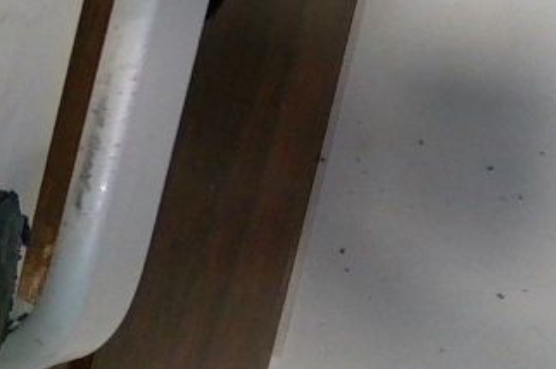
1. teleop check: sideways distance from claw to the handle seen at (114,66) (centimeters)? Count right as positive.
-2.6
